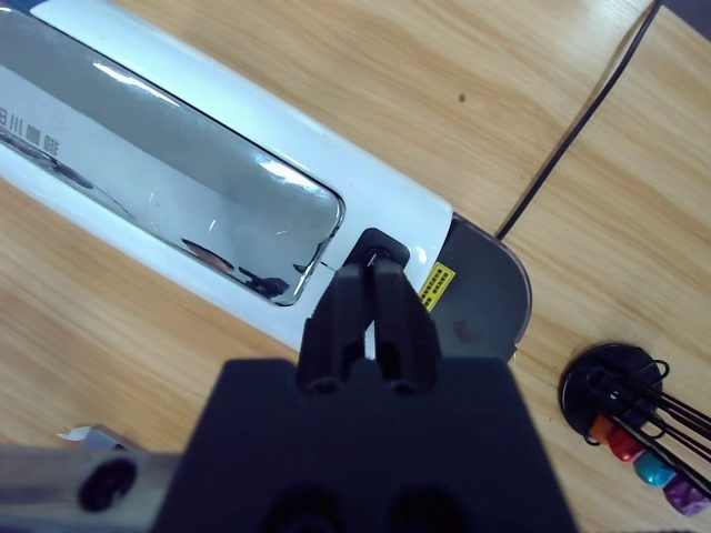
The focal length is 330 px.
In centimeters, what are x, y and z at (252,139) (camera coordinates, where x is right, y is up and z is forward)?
(-4.3, 5.4, 12.6)

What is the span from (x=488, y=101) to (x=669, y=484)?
362 millimetres

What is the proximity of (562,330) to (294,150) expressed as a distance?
1.126 ft

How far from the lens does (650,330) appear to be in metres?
0.35

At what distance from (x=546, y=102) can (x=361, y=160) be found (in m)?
0.29

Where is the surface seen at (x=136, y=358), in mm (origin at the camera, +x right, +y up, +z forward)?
(-253, -84, 364)

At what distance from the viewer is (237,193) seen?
0.12 metres

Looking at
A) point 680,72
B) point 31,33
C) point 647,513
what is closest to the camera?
point 31,33

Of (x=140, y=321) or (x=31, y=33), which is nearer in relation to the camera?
(x=31, y=33)

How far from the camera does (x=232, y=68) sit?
32.4 centimetres

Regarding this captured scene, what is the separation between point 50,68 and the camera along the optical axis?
4.64 inches

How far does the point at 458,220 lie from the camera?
0.17m

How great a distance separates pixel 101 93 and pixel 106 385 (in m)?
0.37

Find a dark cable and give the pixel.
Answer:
(576, 130)

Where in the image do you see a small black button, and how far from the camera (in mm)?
(383, 243), 126 mm

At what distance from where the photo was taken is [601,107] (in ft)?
1.05

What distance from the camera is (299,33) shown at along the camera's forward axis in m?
0.32

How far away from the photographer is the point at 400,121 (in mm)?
328

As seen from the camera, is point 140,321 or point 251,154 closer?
point 251,154
